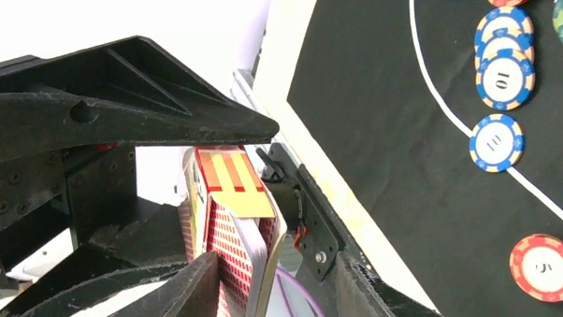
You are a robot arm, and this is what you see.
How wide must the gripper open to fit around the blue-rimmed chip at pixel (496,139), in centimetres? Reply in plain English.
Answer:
I'd say 3.6cm.
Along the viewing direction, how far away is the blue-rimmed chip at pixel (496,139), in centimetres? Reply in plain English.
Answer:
Its depth is about 27.9cm.
